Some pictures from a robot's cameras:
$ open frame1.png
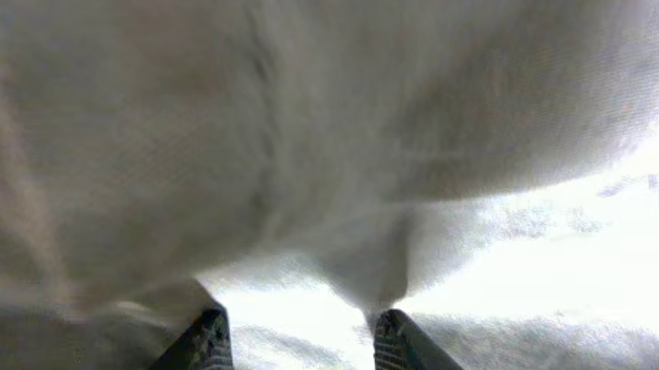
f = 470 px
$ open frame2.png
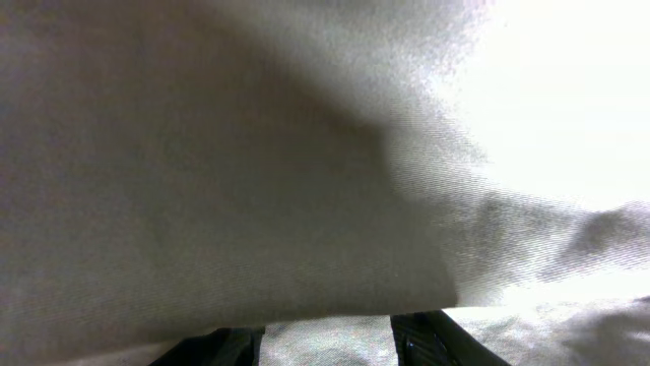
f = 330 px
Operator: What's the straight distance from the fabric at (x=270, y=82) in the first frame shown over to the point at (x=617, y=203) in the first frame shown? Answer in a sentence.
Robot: Measured in 3D, the distance from the fabric at (x=270, y=82) in the first frame shown to the point at (x=617, y=203) in the first frame shown is 8.6 cm.
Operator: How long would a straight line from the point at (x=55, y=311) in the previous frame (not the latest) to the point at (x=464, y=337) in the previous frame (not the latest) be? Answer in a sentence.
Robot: From the point at (x=55, y=311) in the previous frame (not the latest) to the point at (x=464, y=337) in the previous frame (not the latest) it is 9.2 cm.
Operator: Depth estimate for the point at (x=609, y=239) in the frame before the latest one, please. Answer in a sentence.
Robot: The point at (x=609, y=239) in the frame before the latest one appears at a camera distance of 11.4 cm.
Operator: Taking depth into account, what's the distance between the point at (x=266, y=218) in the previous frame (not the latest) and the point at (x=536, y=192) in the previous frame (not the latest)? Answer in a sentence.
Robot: The distance of the point at (x=266, y=218) in the previous frame (not the latest) from the point at (x=536, y=192) in the previous frame (not the latest) is about 5.7 cm.
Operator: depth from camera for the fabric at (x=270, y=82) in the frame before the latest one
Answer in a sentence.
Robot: Relative to the camera, the fabric at (x=270, y=82) in the frame before the latest one sits at a depth of 7.6 cm.
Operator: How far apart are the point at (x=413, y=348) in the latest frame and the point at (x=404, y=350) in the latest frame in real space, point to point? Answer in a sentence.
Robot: The real-world distance between the point at (x=413, y=348) in the latest frame and the point at (x=404, y=350) in the latest frame is approximately 0.9 cm.
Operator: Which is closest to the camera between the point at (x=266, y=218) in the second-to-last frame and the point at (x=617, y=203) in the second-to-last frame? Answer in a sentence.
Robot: When the point at (x=266, y=218) in the second-to-last frame and the point at (x=617, y=203) in the second-to-last frame are compared by distance to the camera, the closer is the point at (x=266, y=218) in the second-to-last frame.
